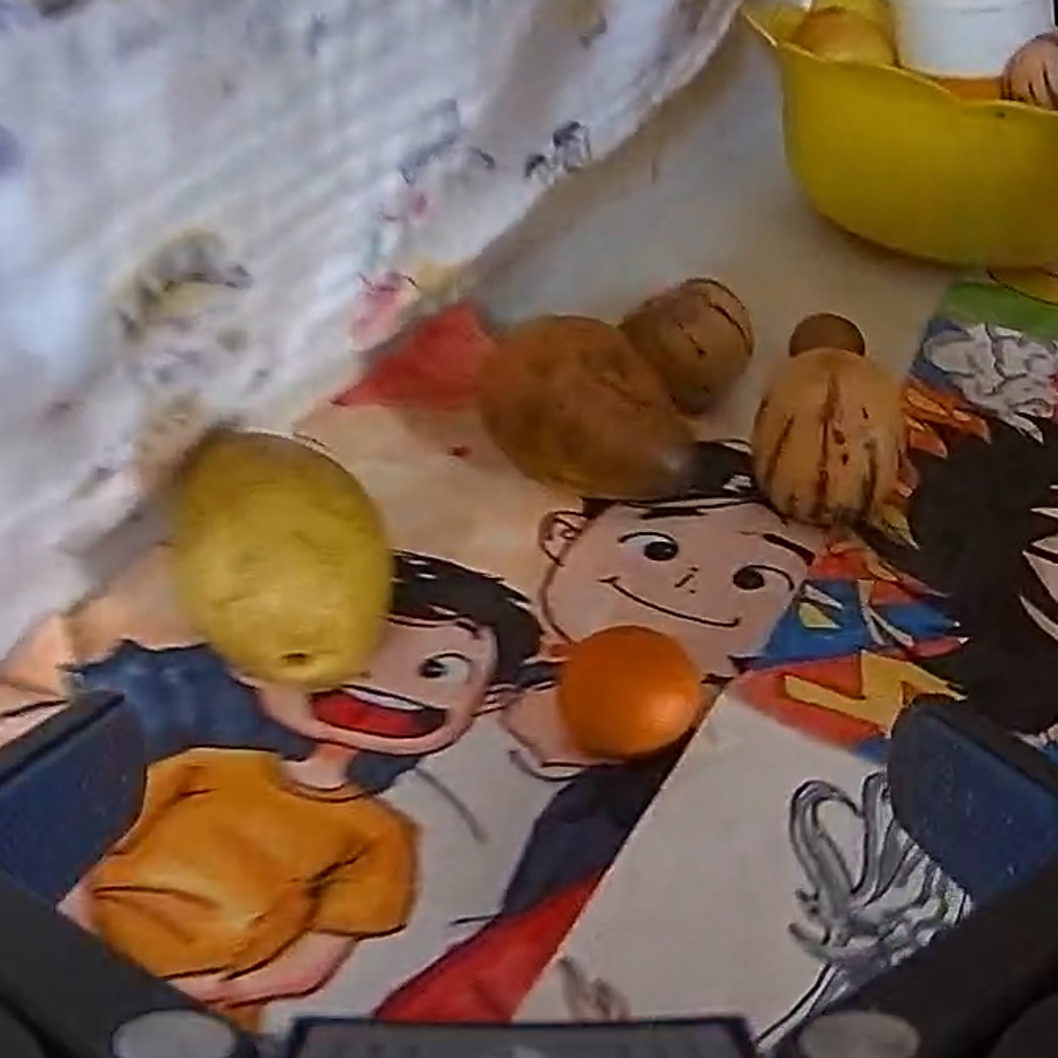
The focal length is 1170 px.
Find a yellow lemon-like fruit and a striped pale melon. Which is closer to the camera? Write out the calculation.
Yellow lemon-like fruit: at (281, 534), depth ≈ 26.4 cm
Striped pale melon: at (827, 435), depth ≈ 33.6 cm
Compare the depths: 26.4 < 33.6
Answer: yellow lemon-like fruit
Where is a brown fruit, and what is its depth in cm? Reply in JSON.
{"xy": [580, 419], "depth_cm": 34.1}
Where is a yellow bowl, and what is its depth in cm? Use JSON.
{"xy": [934, 172], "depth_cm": 47.9}
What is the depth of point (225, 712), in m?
0.28
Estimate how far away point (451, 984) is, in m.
0.21
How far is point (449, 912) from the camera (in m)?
0.23
